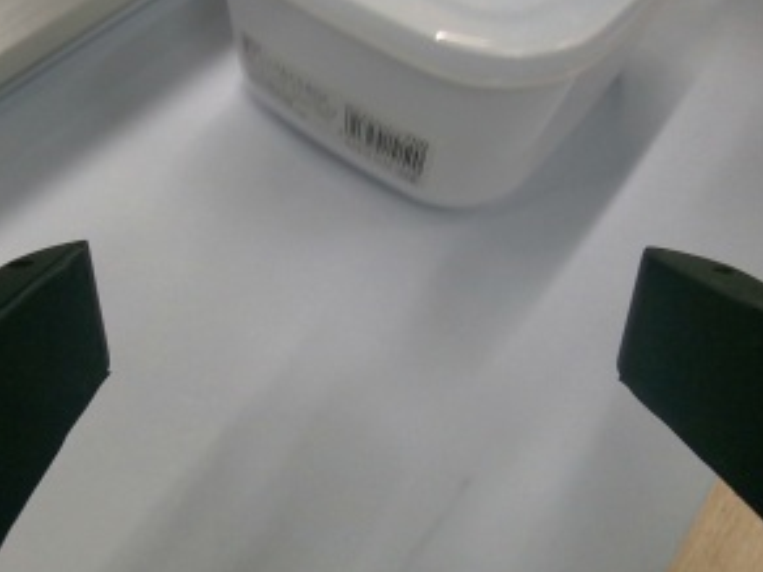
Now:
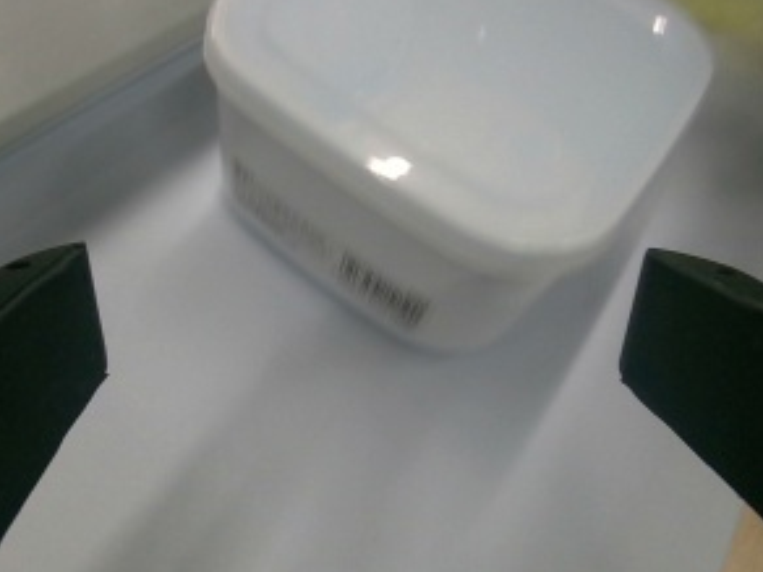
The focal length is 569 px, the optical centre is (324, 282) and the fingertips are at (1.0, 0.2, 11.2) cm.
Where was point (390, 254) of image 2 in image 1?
[386, 97]
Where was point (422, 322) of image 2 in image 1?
[425, 169]
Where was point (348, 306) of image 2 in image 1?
[358, 169]
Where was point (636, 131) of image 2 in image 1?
out of view
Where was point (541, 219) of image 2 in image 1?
[530, 29]
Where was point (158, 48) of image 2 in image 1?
out of view
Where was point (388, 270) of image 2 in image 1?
[388, 116]
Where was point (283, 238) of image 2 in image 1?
[293, 109]
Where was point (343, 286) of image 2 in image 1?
[350, 146]
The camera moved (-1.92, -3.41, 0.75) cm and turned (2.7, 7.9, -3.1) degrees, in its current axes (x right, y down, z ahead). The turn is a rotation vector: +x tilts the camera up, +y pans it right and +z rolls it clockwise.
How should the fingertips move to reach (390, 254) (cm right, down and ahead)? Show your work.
Same point in image 1: (386, 97)
Lens distortion: small
Corrected for the turn = (386, 97) rotated by (-2.7, -7.9, 3.1) degrees = (316, 129)
Shift in y = 129 - 254 = -125 px
Pixels from centre = 129 - 282 = -153 px
Depth = (focal length * move down - pixels from centre * move ahead) / shift = (569 * (-3.41) - (-153) * 0.75) / (-125) = (-1940.29 - (-114.75)) / (-125) = -1825.54 / (-125) = 14.6 cm
Right of the camera = (x - centre x) * depth / focal length = (390 - 324) * 14.6 / 569 = 1.7 cm
Down from the camera = (y - centre y) * depth / focal length = (254 - 282) * 14.6 / 569 = -0.7 cm
From the fingertips = (right, down, depth) - fingertips = (1.7, -0.7, 14.6) - (1.0, 0.2, 11.2) = (0.7, -0.9, 3.4) cm
Between the fingers? no
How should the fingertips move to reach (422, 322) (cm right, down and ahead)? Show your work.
Same point in image 1: (425, 169)
Lens distortion: small
Corrected for the turn = (425, 169) rotated by (-2.7, -7.9, 3.1) degrees = (350, 202)
Shift in y = 202 - 322 = -120 px
Pixels from centre = 202 - 282 = -80 px
Depth = (focal length * move down - pixels from centre * move ahead) / shift = (569 * (-3.41) - (-80) * 0.75) / (-120) = (-1940.29 - (-60)) / (-120) = -1880.29 / (-120) = 15.7 cm
Right of the camera = (x - centre x) * depth / focal length = (422 - 324) * 15.7 / 569 = 2.7 cm
Down from the camera = (y - centre y) * depth / focal length = (322 - 282) * 15.7 / 569 = 1.1 cm
From the fingertips = (right, down, depth) - fingertips = (2.7, 1.1, 15.7) - (1.0, 0.2, 11.2) = (1.7, 0.9, 4.5) cm
Between the fingers? no
